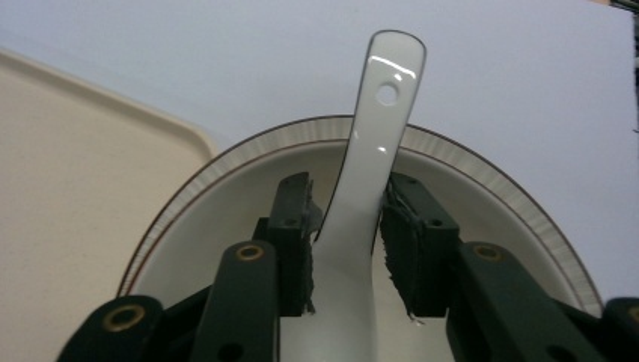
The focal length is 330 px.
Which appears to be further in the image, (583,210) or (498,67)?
(498,67)

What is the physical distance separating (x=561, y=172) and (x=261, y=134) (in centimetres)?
17.2

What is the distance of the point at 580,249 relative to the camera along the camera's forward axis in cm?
16.7

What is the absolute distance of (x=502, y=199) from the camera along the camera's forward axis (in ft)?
0.441

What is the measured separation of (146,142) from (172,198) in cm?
6.9

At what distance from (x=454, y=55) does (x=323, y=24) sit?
0.310 feet

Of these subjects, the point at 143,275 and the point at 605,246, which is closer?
the point at 143,275

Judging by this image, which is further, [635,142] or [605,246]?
[635,142]

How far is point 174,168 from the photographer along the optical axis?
175mm

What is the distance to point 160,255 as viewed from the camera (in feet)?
0.419

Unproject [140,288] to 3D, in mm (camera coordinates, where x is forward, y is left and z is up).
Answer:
(111, 60, -36)

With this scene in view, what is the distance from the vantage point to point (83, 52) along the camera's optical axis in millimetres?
217

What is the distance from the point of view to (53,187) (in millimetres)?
168

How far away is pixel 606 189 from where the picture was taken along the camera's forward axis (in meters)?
0.184

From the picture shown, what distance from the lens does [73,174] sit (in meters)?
0.172

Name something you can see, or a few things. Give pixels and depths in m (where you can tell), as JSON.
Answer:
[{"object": "pale blue table", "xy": [189, 61], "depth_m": 0.216}, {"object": "white ceramic spoon", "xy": [369, 166]}, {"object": "beige tray", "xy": [68, 151], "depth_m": 0.178}, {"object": "round plate", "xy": [483, 181]}]

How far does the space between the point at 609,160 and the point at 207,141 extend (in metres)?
0.233

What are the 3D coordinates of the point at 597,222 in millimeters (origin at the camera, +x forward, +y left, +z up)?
(175, -151, -22)
